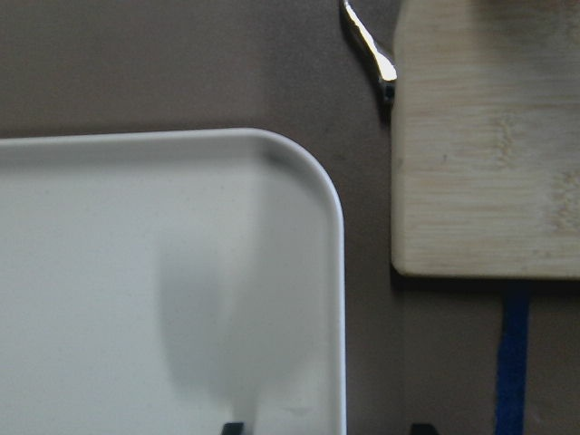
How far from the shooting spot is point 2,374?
0.556ft

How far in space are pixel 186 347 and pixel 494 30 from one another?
0.15 metres

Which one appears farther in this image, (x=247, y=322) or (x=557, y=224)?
(x=247, y=322)

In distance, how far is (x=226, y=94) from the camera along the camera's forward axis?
0.15 metres

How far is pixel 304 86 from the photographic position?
0.490 ft

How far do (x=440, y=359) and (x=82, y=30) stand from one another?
18.0 cm

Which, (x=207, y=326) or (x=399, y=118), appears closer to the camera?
(x=399, y=118)

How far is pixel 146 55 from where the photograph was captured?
157mm

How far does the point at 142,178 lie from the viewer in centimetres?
15.9

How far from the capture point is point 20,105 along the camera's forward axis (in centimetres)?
16.5

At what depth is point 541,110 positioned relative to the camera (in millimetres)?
129

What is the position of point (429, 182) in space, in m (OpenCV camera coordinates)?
(0.044, -0.011, 0.134)

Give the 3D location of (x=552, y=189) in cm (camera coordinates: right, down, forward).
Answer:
(8.1, -0.8, 12.9)

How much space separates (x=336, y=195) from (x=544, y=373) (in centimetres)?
9.3

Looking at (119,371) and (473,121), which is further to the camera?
(119,371)

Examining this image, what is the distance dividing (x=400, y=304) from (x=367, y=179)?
4.6 centimetres

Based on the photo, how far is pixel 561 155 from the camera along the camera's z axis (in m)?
0.13

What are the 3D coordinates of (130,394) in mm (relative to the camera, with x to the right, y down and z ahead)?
(-62, 69, 162)

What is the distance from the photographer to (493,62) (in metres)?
0.13

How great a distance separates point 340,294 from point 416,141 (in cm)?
5.7

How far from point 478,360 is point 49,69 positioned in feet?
0.63
